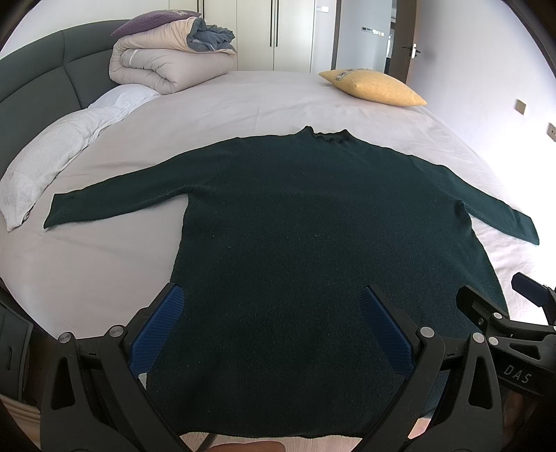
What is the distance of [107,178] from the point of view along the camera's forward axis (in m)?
0.431

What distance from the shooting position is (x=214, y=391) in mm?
169

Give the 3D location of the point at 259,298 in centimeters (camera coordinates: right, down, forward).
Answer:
(-1.8, 8.6, 25.0)

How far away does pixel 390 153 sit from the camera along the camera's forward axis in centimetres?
51.0

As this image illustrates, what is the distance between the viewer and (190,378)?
177 millimetres

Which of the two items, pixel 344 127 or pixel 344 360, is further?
pixel 344 127

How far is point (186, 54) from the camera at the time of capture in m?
0.918

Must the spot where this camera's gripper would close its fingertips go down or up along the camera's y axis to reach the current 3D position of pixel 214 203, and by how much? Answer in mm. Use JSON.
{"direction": "up", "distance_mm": 76}

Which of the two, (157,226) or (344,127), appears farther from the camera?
(344,127)

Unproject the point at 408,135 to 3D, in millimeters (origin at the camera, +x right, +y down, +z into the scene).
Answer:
(536, -366, 675)

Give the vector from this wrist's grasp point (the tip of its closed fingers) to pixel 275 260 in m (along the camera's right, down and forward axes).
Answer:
(0.001, 0.010, 0.158)

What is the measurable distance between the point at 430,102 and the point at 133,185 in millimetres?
2865

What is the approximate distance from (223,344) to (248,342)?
0.093 feet

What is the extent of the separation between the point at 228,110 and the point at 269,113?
0.155 metres

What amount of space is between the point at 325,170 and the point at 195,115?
0.517 m

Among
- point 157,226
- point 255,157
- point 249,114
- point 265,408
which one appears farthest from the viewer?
point 249,114

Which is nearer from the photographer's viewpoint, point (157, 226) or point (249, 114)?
point (157, 226)

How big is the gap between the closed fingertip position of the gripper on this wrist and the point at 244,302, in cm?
13.2

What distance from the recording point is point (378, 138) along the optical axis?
613 mm

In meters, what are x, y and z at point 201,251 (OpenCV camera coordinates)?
(-0.105, 0.035, 0.295)

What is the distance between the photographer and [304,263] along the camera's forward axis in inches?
11.27

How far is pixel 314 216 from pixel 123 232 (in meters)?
0.347

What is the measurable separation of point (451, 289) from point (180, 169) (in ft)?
1.898

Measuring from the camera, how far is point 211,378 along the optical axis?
18.0cm

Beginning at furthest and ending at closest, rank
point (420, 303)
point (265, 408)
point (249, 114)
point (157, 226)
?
point (249, 114) → point (157, 226) → point (420, 303) → point (265, 408)

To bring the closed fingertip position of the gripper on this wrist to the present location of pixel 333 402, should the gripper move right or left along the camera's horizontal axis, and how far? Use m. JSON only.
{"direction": "right", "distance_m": 0.062}

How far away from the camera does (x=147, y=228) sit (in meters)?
0.334
